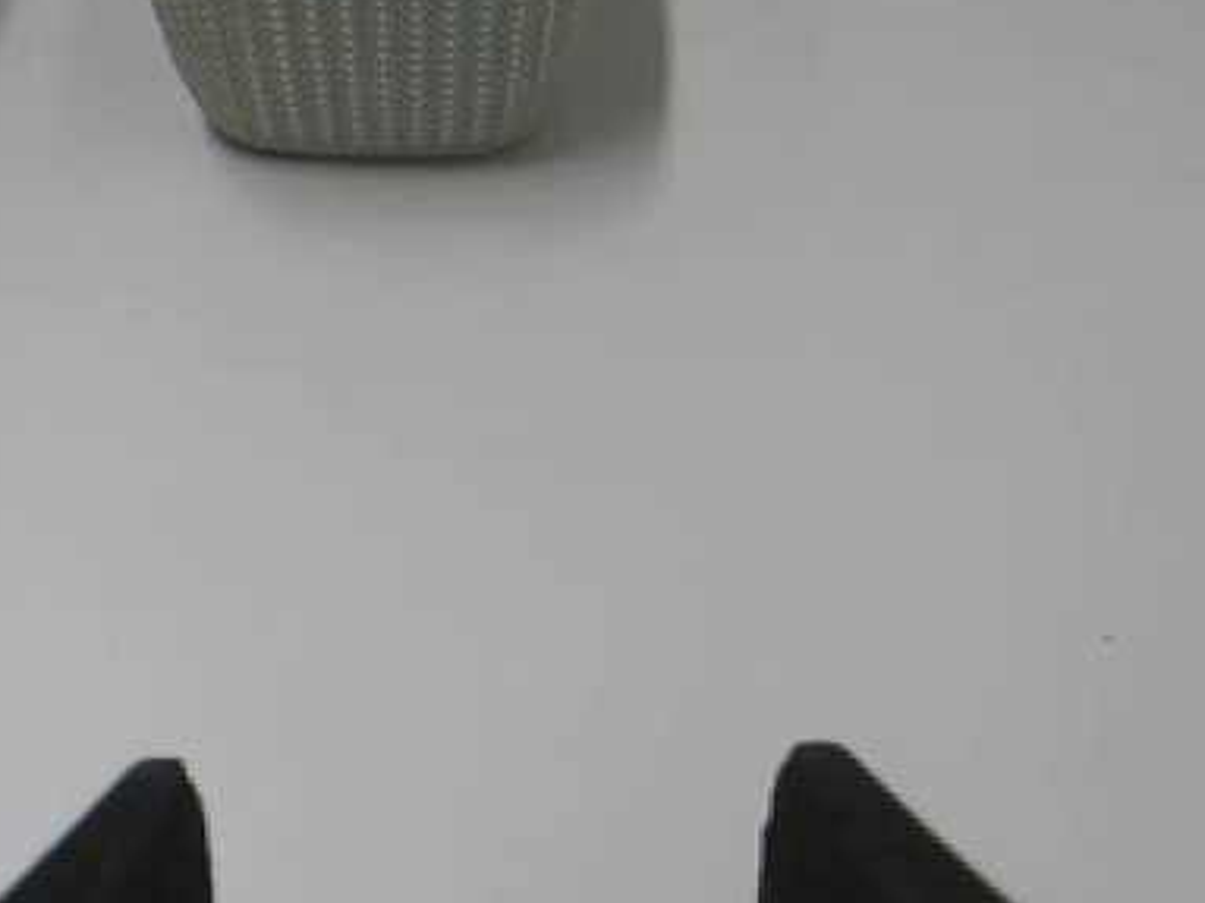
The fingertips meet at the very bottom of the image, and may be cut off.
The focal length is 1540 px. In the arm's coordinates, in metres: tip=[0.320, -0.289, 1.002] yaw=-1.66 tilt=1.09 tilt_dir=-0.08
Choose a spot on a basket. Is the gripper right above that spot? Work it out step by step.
Basket: at (303, 58)
Where the gripper would land: below the picture
Gap right in the picture: about -0.055 m
Gap up in the picture: about 0.353 m
Picture right, in the arm's axes = (cos(yaw), sin(yaw)) = (cos(-1.66), sin(-1.66)) = (-0.089, -0.996)
Picture up, in the arm's axes = (-sin(yaw), cos(yaw)) = (0.996, -0.089)
Move = gap right * picture right + gap up * picture up = -0.055 * (-0.089, -0.996) + 0.353 * (0.996, -0.089) = (0.356, 0.023) m
Goal = tip + move = (0.320, -0.289) + (0.356, 0.023) = (0.676, -0.266) m
Distance to move = sqrt(0.356^2 + 0.023^2) = 0.357 m
Lined up (within 0.02 m)? 0.357 >= 0.02, so no
